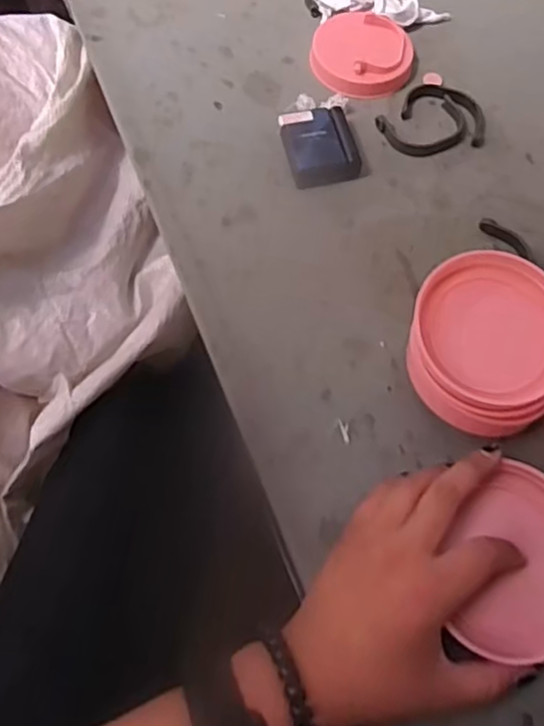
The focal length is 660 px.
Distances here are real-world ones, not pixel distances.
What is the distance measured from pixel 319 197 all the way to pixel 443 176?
0.361 feet

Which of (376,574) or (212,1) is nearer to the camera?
(376,574)

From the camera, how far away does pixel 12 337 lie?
0.57 metres

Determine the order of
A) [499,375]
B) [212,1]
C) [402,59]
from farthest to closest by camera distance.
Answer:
[212,1]
[402,59]
[499,375]

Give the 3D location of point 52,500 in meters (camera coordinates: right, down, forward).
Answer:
(-0.161, 0.091, 0.559)

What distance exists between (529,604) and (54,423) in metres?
0.34

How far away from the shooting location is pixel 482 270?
41.9 cm

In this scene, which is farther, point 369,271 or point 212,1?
point 212,1

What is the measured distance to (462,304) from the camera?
0.42m

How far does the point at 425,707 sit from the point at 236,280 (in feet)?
0.89

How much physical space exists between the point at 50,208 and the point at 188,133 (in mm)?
133

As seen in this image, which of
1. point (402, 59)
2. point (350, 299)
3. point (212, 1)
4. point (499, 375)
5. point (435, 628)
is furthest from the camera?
point (212, 1)

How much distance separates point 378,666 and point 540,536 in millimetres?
120

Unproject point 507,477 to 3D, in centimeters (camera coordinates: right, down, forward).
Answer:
(14.5, 6.4, 42.7)

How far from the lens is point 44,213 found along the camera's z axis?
0.56m

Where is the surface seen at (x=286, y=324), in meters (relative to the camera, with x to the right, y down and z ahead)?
(0.012, -0.031, 0.481)

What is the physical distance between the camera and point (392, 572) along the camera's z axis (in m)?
0.39

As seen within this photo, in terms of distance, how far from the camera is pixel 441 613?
379 mm

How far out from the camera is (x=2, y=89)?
1.909ft

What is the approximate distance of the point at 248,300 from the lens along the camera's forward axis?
19.25 inches

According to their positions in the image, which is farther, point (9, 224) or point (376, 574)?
point (9, 224)

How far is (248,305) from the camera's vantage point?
48.7 cm

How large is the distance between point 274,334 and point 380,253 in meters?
0.10
